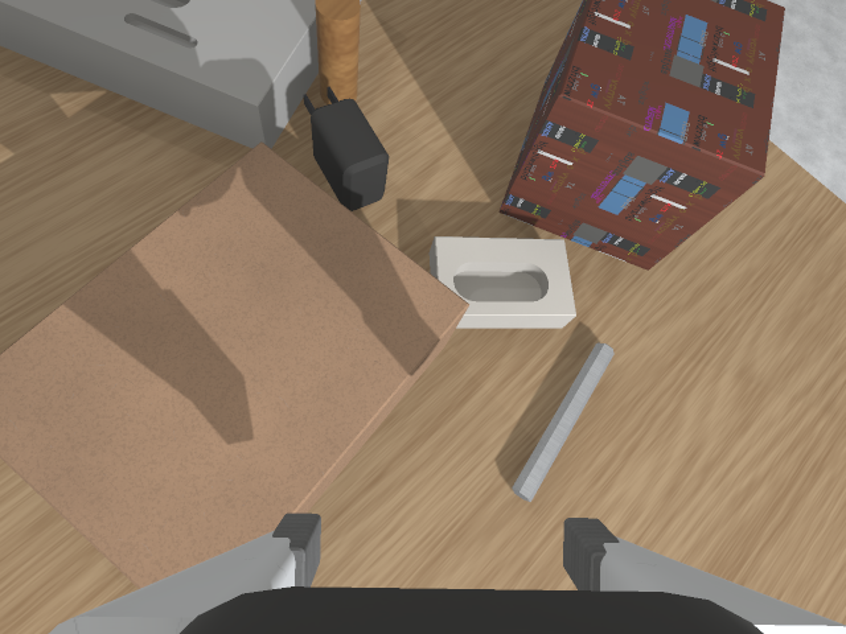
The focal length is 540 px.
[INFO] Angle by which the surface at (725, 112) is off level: 0 deg
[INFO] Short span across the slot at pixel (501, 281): 2.0 cm
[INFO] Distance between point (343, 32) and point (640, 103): 13.7 cm
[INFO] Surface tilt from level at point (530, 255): 1 deg
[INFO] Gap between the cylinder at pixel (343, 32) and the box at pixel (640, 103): 9.6 cm
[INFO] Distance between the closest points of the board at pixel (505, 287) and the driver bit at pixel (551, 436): 1.7 cm
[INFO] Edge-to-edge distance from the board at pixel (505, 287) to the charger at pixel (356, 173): 3.7 cm
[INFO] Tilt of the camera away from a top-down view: 22 deg
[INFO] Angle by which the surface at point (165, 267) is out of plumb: 90 deg
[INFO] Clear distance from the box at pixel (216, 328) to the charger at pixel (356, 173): 2.2 cm
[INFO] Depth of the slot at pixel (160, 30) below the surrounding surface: 0.4 cm
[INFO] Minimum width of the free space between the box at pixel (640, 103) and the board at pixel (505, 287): 1.2 cm
